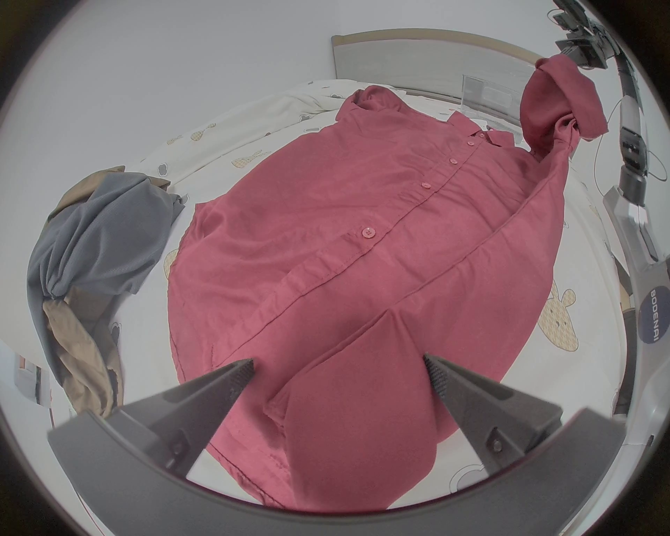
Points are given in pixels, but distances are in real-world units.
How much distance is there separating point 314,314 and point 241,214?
0.417 feet

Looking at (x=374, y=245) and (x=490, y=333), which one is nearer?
(x=490, y=333)

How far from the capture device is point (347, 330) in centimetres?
10.6

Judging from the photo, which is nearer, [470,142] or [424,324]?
[424,324]

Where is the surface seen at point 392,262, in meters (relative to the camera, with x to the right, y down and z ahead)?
(0.043, -0.004, 0.134)

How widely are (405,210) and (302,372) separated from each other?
16.2cm

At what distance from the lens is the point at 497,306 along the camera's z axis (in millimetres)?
100

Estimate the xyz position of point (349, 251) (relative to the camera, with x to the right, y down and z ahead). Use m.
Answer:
(0.011, -0.014, 0.144)

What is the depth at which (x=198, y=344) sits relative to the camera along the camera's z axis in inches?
4.49

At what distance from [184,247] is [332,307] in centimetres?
20.6

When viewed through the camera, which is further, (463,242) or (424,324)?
(463,242)

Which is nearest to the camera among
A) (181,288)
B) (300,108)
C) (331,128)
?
(181,288)

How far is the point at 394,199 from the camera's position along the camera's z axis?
0.580 feet

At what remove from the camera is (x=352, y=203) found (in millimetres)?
181

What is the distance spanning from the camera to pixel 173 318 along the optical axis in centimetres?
12.7

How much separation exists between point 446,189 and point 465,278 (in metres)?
0.127

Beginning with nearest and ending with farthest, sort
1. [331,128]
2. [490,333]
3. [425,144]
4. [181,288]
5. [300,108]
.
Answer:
1. [490,333]
2. [181,288]
3. [425,144]
4. [331,128]
5. [300,108]

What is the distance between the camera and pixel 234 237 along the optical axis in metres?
0.151

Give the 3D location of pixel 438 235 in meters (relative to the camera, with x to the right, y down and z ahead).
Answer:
(0.091, -0.029, 0.145)

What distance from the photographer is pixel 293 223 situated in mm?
167

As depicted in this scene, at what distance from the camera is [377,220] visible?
16.2 cm

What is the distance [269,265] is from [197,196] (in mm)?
266

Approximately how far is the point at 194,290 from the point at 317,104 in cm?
63.6
